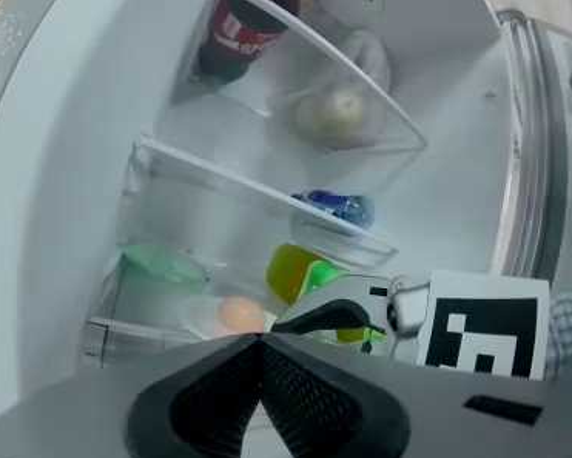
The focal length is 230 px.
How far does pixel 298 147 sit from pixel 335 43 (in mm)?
253

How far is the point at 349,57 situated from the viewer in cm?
39.6

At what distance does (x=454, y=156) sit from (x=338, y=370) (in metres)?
0.409

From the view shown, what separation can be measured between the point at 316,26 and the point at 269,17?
0.872 feet

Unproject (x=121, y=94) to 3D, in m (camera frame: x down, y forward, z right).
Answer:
(-0.069, 0.091, -0.084)

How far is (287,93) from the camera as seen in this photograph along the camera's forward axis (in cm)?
49.4

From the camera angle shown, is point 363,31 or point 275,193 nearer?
point 275,193

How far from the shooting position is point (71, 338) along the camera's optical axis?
0.116 metres

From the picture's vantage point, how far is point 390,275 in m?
0.388

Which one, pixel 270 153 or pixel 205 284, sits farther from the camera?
pixel 270 153

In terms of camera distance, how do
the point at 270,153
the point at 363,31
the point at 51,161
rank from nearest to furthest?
the point at 51,161 < the point at 363,31 < the point at 270,153

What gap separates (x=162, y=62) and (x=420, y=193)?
412mm

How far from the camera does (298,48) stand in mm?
477

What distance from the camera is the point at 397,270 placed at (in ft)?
1.255

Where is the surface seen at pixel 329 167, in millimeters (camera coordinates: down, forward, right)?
(-155, 572, 110)

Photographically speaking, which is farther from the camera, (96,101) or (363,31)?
(363,31)

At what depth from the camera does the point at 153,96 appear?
17.4 cm

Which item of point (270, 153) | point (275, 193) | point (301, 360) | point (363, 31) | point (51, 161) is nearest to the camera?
point (51, 161)

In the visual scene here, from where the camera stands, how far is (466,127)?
0.325 meters

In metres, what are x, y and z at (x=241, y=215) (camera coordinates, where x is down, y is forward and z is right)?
(-0.031, 0.519, -0.101)

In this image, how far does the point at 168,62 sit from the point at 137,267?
0.289 m

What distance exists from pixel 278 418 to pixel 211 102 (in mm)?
518

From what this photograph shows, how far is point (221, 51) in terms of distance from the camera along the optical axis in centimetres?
30.0
